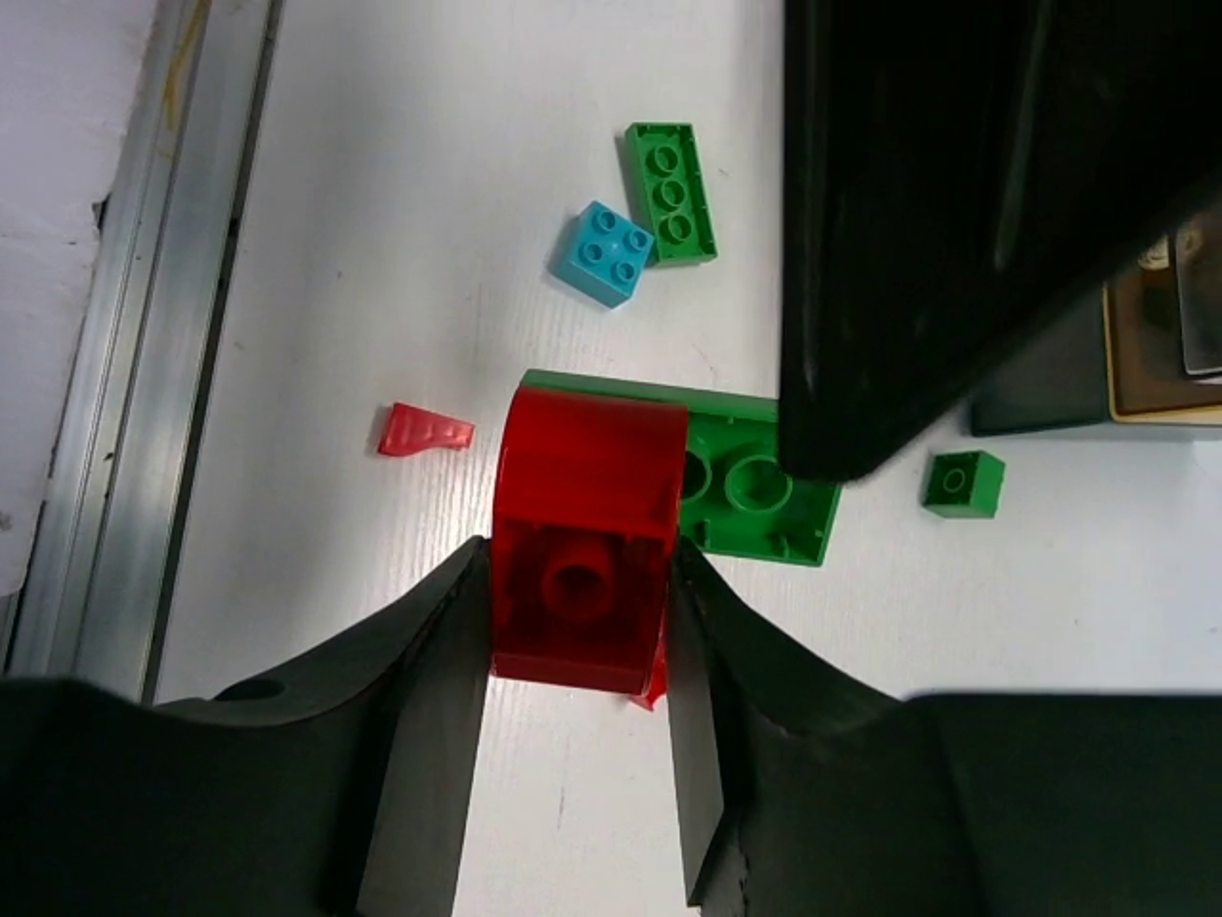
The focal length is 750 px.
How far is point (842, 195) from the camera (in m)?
0.088
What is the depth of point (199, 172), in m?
0.275
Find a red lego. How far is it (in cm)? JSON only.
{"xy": [592, 463], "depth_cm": 12.7}
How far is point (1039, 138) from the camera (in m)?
0.080
